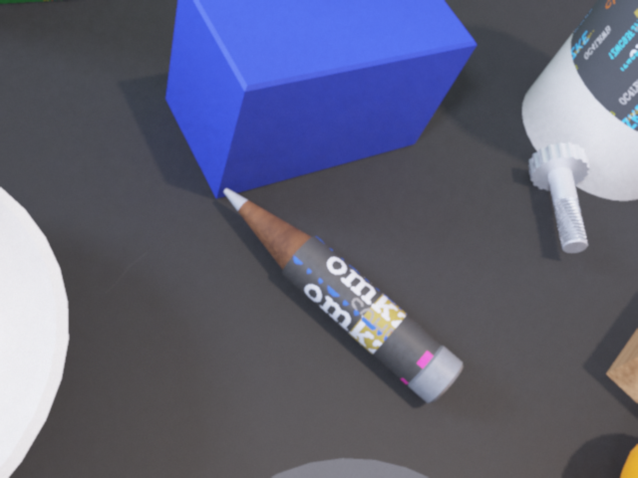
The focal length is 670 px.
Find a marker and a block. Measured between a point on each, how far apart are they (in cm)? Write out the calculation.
Marker: pixel (355, 304), depth ≈ 22.1 cm
Block: pixel (307, 82), depth ≈ 21.0 cm
Gap in the image plane ≈ 7.2 cm
Depth gap = 22.1 - 21.0 = 1.1 cm
Total distance = sqrt(gap in the image plane^2 + depth gap^2) = sqrt(7.2^2 + 1.1^2) = 7.3 cm
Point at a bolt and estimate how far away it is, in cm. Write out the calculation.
Position in the image: (560, 179)
Edges: (553, 145), (577, 252)
Span in the image = sqrt((577 - 553)^2 + (252 - 145)^2) = 110 px
Real span ≈ 4.7 cm
Depth = focal length * real span / span in the image = 670 * 4.7 / 110 = 28.6 cm
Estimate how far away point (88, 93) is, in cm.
25.6
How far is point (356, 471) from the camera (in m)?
0.16
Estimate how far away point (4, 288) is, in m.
0.19
